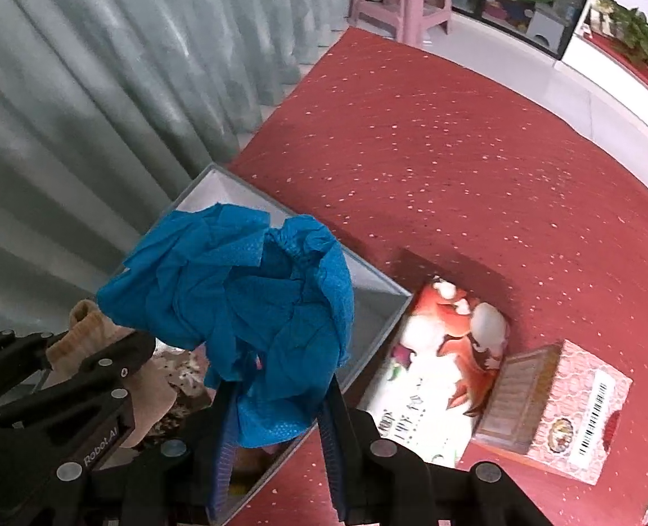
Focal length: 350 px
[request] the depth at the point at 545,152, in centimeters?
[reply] 40.7cm
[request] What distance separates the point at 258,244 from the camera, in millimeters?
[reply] 111mm
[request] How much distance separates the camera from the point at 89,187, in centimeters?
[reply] 58.3cm
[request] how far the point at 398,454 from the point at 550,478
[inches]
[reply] 14.1in
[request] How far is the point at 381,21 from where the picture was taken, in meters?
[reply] 1.223m
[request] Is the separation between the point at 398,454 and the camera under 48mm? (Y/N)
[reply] N
